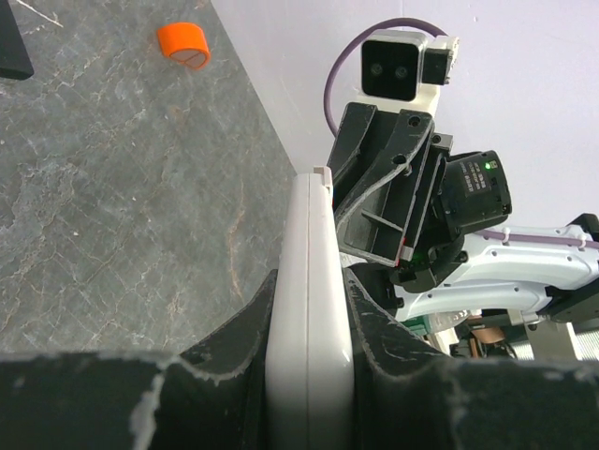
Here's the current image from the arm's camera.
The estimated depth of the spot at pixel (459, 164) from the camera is 0.326 m.
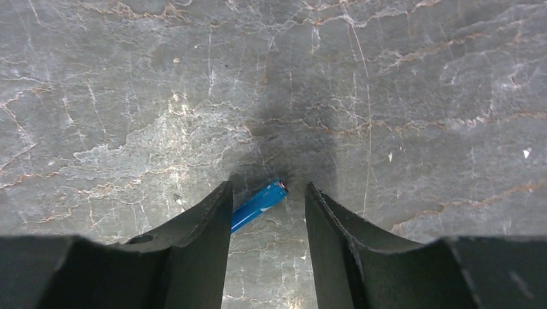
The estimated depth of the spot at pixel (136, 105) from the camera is 0.143 m.
